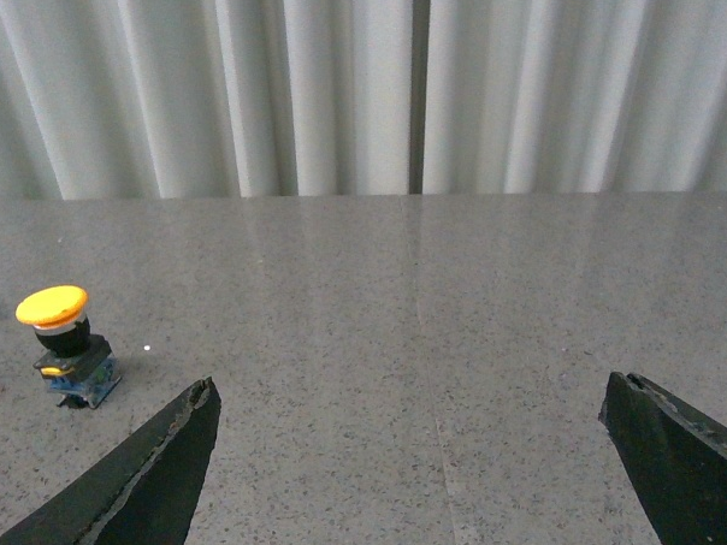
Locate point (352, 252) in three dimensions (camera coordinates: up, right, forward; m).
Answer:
(0.022, -0.012, 0.519)

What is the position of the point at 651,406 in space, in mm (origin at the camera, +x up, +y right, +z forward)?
(-24, 53, 87)

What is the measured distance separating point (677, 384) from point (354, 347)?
23.4 centimetres

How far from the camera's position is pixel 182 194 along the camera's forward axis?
69.6 cm

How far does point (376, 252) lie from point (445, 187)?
0.23m

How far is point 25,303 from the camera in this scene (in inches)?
11.35

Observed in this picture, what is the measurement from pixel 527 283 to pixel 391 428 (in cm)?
23.0

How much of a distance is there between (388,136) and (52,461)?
0.53 meters

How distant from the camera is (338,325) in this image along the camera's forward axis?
39.8 centimetres

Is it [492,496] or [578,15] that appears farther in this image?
[578,15]

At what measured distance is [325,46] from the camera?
616mm

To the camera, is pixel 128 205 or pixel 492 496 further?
pixel 128 205

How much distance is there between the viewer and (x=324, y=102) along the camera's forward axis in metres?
0.65

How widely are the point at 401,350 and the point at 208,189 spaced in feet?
1.55

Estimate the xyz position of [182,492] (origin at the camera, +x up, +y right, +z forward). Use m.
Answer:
(-0.039, -0.032, 0.083)

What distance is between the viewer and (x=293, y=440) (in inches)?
11.50

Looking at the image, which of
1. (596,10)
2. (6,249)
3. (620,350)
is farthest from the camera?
(596,10)

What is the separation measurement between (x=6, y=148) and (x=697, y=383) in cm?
85.8

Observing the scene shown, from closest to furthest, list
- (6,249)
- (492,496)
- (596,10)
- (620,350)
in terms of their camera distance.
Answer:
(492,496), (620,350), (6,249), (596,10)

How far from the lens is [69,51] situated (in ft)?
1.99

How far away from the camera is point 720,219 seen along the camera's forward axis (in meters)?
0.60

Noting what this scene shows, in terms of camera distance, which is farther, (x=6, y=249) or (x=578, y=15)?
(x=578, y=15)

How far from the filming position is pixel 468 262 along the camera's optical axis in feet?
1.63
